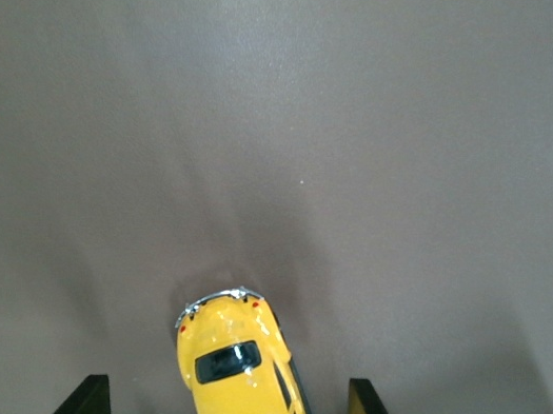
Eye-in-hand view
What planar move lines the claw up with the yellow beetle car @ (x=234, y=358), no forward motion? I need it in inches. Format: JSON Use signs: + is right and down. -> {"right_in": 0.0, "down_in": -0.6}
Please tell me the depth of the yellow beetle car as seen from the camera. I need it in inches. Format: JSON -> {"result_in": 6.1}
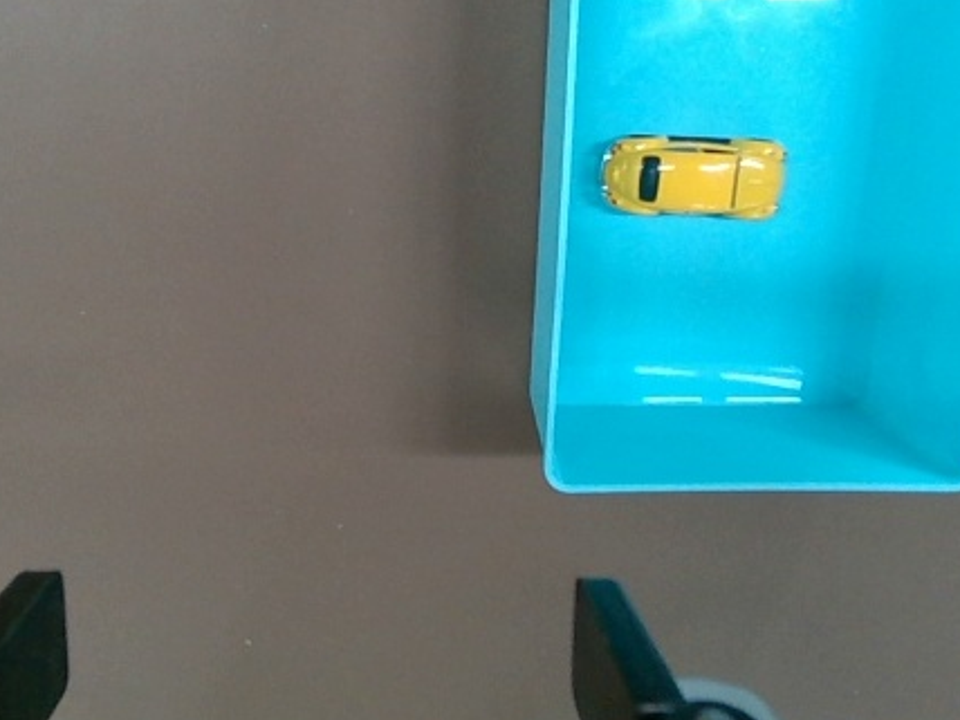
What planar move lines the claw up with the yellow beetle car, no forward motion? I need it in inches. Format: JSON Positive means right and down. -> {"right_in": 6.7, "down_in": -3.2}
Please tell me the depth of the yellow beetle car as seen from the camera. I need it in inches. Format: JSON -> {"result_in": 19.6}
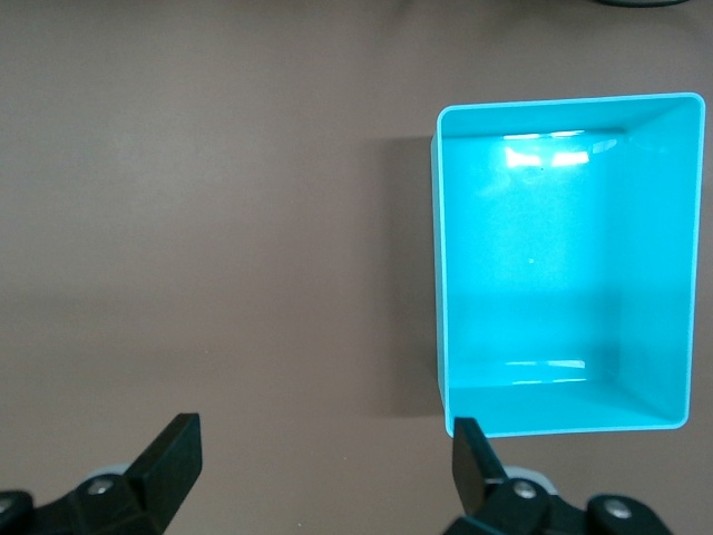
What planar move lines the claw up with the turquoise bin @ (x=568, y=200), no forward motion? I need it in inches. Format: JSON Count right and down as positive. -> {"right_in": 10.0, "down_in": -3.9}
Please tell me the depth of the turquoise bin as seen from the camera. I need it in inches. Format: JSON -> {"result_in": 19.4}
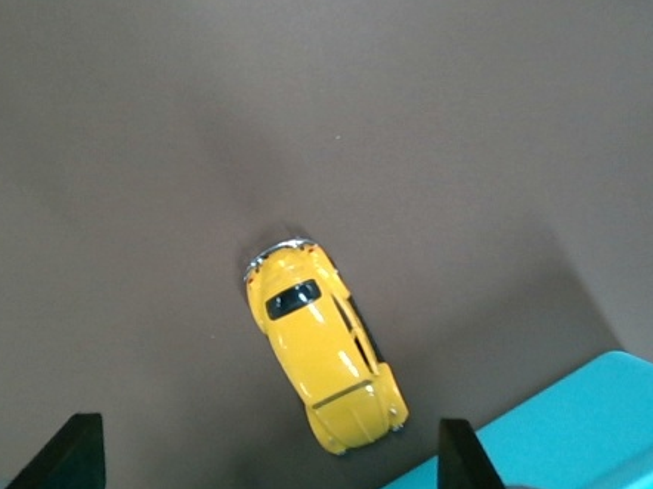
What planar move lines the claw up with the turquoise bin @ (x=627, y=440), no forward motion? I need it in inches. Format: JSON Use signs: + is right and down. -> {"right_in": 5.2, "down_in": 1.2}
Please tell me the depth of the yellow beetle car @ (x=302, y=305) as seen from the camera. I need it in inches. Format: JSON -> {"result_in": 10.3}
